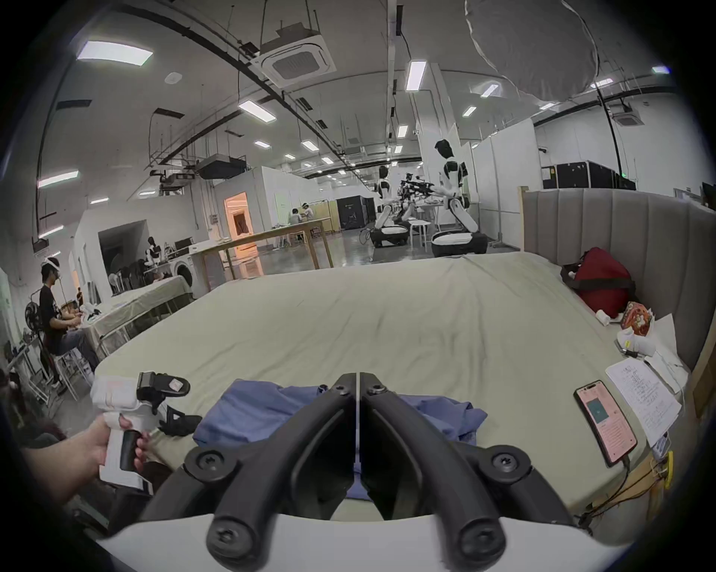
Relative to the camera, is the point at [217, 201] nearer than the point at [298, 179]?
Yes

How far does the camera sit from the point at [384, 216]?
12.5 feet

Ranking the point at [388, 197] and the point at [508, 223] by distance from the camera, which comes out farther?
The point at [388, 197]

Need the camera-distance difference: the point at [369, 174] minus the point at [509, 188].
17.1 feet

